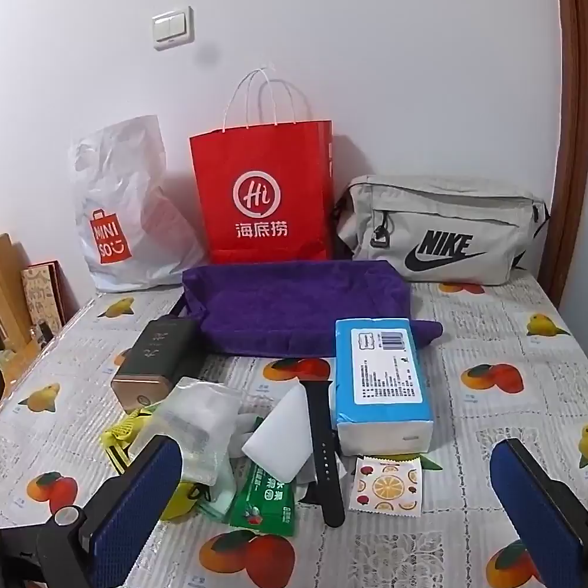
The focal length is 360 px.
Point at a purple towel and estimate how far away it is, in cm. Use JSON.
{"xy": [255, 310], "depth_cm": 56.6}
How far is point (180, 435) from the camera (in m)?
0.29
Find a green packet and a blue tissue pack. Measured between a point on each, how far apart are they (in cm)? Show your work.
Green packet: pixel (264, 507), depth ≈ 29.5 cm
Blue tissue pack: pixel (382, 408), depth ≈ 32.4 cm
Gap in the image plane ≈ 13.7 cm
Depth gap = 32.4 - 29.5 = 2.9 cm
Total distance = √(gap in the image plane² + depth gap²) = √(13.7² + 2.9²) = 14.0 cm
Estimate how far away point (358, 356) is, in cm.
38.2
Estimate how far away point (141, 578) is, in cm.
23.0
